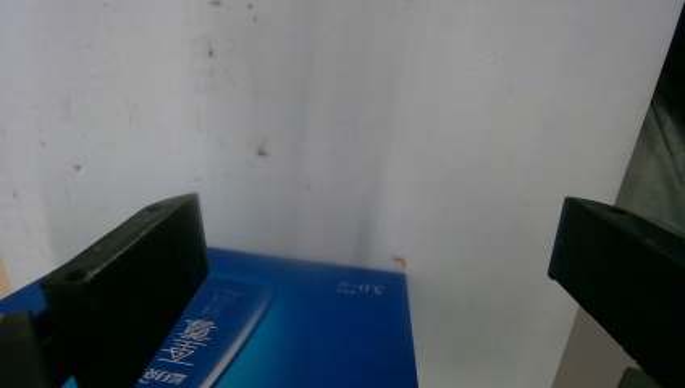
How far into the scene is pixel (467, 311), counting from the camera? 28.8 cm, roughly.
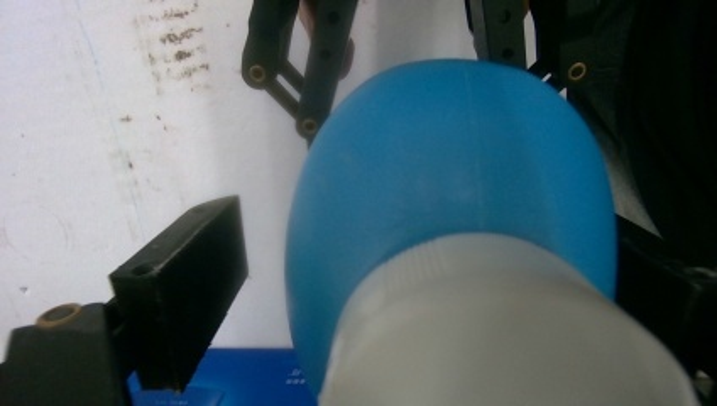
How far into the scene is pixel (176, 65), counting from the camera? 23.7 cm, roughly.
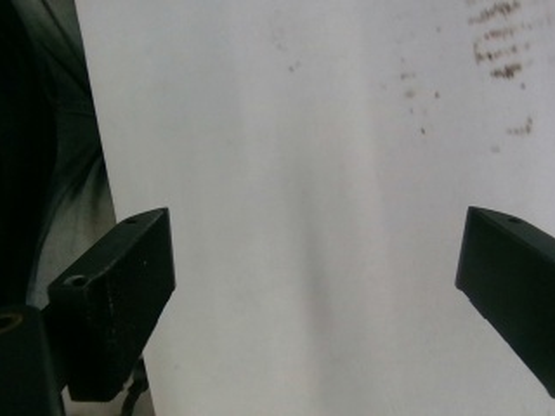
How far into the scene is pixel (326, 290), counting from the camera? 21.9 cm, roughly.
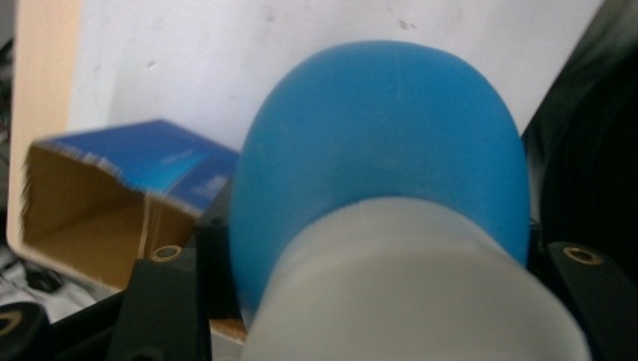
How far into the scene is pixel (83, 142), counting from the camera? 26.2 cm, roughly.
